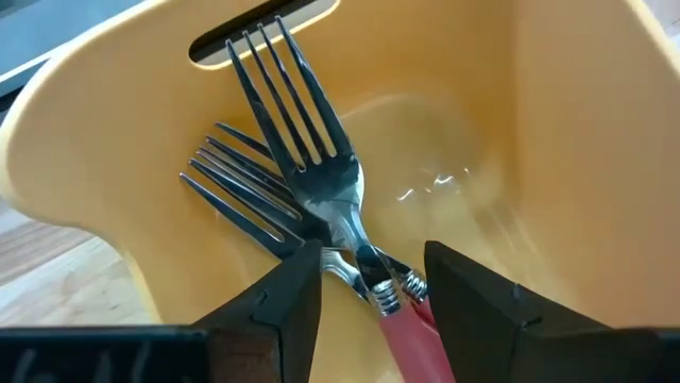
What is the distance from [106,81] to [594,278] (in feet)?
0.501

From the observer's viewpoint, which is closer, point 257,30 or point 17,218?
point 257,30

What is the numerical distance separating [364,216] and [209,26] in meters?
0.087

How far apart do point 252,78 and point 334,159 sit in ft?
0.113

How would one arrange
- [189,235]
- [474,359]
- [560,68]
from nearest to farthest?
1. [474,359]
2. [560,68]
3. [189,235]

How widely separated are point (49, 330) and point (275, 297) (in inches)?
1.47

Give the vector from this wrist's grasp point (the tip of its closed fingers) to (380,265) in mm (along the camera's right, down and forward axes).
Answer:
(3, 5, 7)

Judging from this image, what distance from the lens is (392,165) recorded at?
144 mm

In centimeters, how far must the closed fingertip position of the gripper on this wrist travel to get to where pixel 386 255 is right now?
1.3

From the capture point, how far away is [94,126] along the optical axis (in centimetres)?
8.6

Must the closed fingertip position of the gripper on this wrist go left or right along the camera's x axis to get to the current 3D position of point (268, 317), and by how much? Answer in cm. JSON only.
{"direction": "left", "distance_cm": 2.3}

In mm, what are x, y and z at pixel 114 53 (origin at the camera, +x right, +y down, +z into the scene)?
(-54, -33, 80)

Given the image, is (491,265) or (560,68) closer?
(560,68)

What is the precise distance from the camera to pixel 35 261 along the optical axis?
149mm

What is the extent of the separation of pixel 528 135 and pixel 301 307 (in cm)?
9.7

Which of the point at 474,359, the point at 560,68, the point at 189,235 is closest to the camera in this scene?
the point at 474,359

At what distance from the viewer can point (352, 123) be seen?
0.479 ft

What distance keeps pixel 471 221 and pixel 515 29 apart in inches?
2.81

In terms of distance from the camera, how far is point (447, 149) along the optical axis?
143 millimetres

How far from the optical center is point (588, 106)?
0.091 meters

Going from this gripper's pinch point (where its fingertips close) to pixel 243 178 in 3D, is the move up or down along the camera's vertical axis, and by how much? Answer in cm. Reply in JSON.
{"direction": "up", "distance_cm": 2.5}

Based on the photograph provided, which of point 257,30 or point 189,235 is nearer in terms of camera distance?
point 257,30

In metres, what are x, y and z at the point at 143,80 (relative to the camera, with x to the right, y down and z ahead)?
(-0.052, -0.030, 0.089)

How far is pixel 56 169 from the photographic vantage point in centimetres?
8.2

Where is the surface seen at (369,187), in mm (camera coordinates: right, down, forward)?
(11, -3, 143)

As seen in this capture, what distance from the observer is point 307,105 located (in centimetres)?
11.1

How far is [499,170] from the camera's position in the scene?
14.0 centimetres
